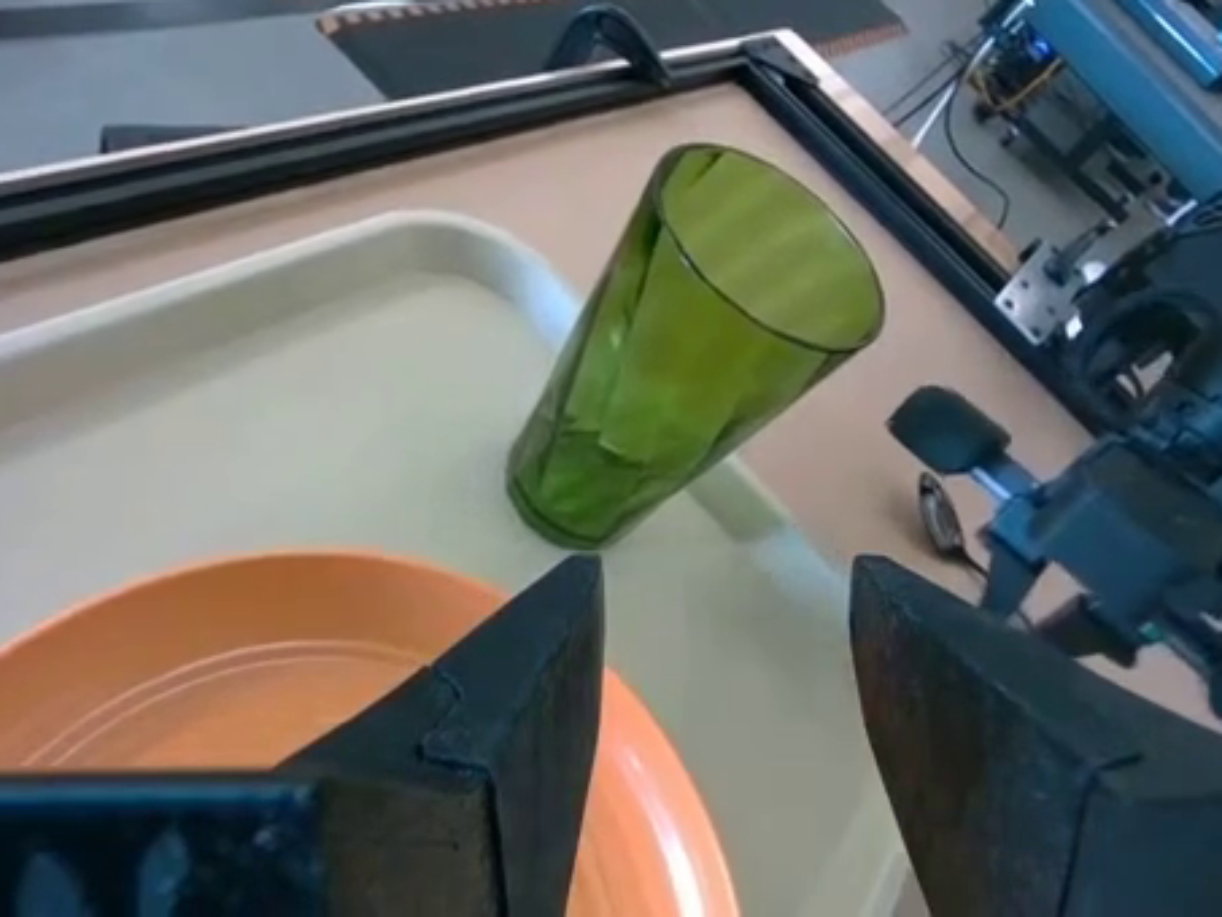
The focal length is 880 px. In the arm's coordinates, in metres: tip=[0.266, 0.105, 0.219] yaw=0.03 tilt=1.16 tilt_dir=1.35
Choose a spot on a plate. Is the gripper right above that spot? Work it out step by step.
Plate: at (225, 659)
Where the gripper would land: below the picture
Error right in the picture ≈ -0.051 m
Error up in the picture ≈ 0.075 m
Picture right, in the arm's axes = (cos(yaw), sin(yaw)) = (cos(0.03), sin(0.03)) = (1.000, 0.030)
Picture up, in the arm's axes = (-sin(yaw), cos(yaw)) = (-0.030, 1.000)
Move = error right * picture right + error up * picture up = -0.051 * (1.000, 0.030) + 0.075 * (-0.030, 1.000) = (-0.053, 0.073) m
Goal = tip + move = (0.266, 0.105) + (-0.053, 0.073) = (0.213, 0.178) m
Distance to move = sqrt((-0.053)^2 + 0.073^2) = 0.090 m
Lined up (within 0.02 m)? 0.090 >= 0.02, so no
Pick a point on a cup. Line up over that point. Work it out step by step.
Cup: at (705, 308)
Where the gripper would land: below the picture
Error right in the picture ≈ 0.038 m
Error up in the picture ≈ 0.142 m
Picture right, in the arm's axes = (cos(yaw), sin(yaw)) = (cos(0.03), sin(0.03)) = (1.000, 0.030)
Picture up, in the arm's axes = (-sin(yaw), cos(yaw)) = (-0.030, 1.000)
Move = error right * picture right + error up * picture up = 0.038 * (1.000, 0.030) + 0.142 * (-0.030, 1.000) = (0.034, 0.143) m
Goal = tip + move = (0.266, 0.105) + (0.034, 0.143) = (0.300, 0.248) m
Distance to move = sqrt(0.034^2 + 0.143^2) = 0.147 m
Lined up before moving (within 0.02 m)? 0.147 >= 0.02, so no
